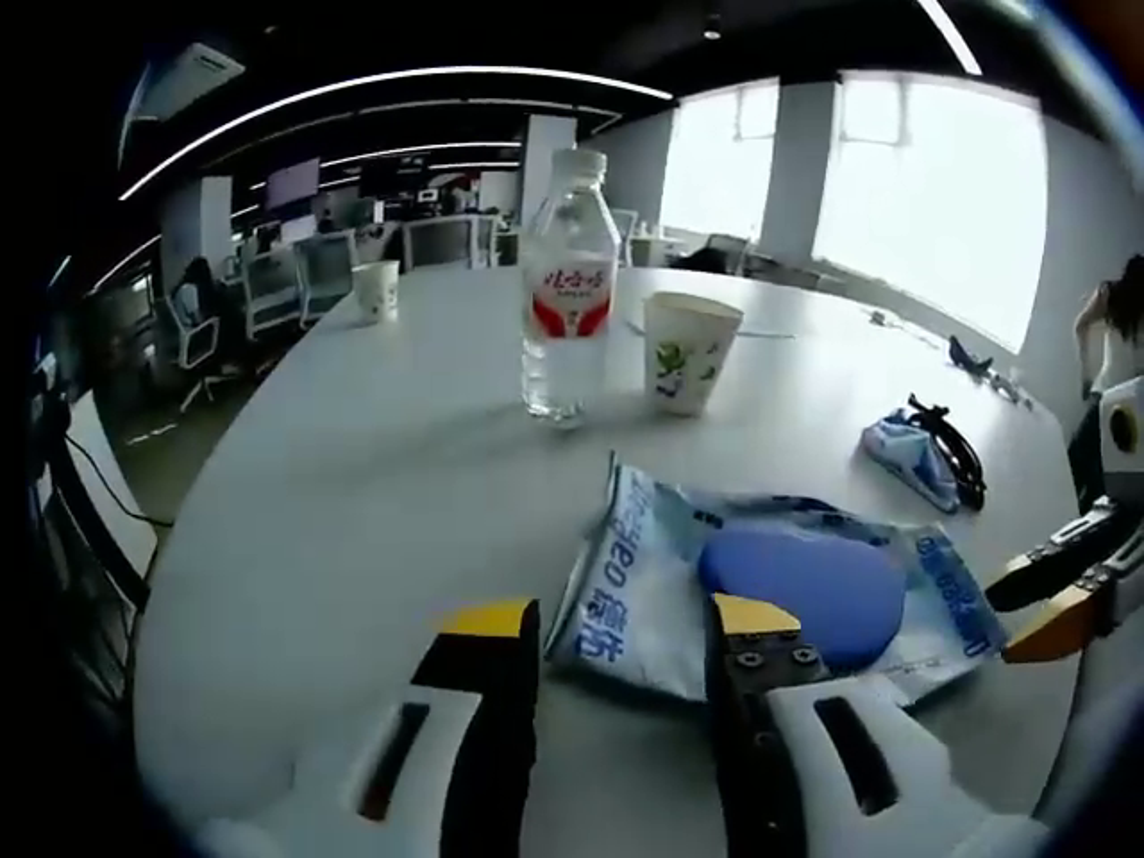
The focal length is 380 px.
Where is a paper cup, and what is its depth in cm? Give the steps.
Location: (689, 351)
Endpoints: (646, 347), (723, 362)
Apparent size = √((723 - 646)² + (362 - 347)²) = 78 px
Real size ≈ 5.6 cm
Distance = focal length × real size / apparent size = 380 × 5.6 / 78 = 27.3 cm
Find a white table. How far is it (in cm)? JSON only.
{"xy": [358, 483], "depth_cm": 18.2}
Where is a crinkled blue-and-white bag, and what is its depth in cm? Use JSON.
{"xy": [647, 599], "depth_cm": 13.5}
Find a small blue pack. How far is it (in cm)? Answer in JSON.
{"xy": [921, 451], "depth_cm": 22.3}
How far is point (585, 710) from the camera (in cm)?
10.4
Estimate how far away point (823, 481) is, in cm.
22.5
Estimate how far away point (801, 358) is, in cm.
45.1
